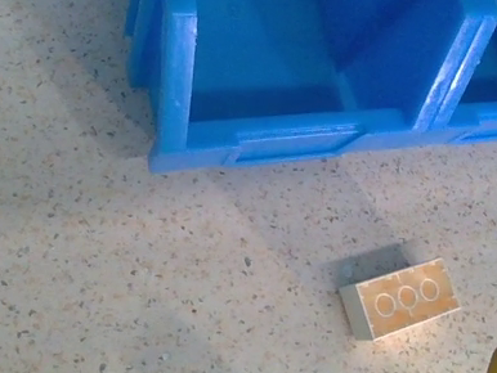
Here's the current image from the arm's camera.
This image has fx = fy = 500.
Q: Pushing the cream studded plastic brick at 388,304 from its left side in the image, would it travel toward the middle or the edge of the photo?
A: the edge
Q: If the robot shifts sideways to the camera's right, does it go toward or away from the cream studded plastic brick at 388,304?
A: toward
